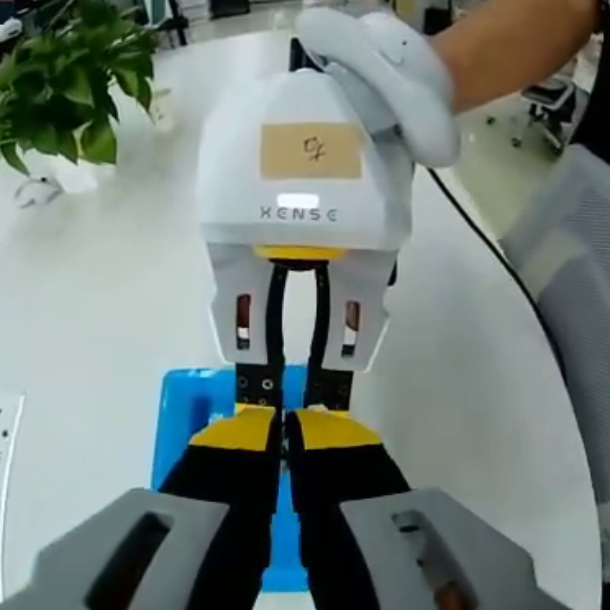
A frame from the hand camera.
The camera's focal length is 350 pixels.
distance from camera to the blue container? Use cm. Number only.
27.6
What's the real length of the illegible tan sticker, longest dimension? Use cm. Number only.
2.5
